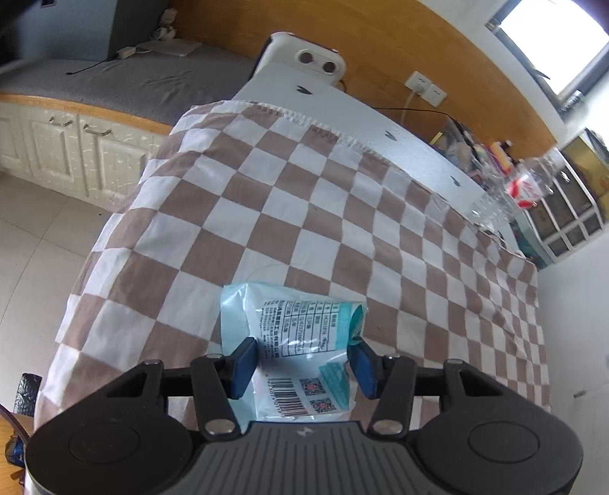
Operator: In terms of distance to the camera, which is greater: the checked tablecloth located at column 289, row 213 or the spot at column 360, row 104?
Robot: the spot at column 360, row 104
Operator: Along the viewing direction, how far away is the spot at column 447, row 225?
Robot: about 366 mm
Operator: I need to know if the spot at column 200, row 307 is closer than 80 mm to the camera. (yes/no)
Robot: no
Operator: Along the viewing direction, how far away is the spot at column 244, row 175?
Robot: about 247 mm
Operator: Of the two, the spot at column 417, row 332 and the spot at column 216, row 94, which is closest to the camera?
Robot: the spot at column 417, row 332
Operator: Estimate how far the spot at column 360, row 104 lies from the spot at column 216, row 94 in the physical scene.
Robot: about 420 mm
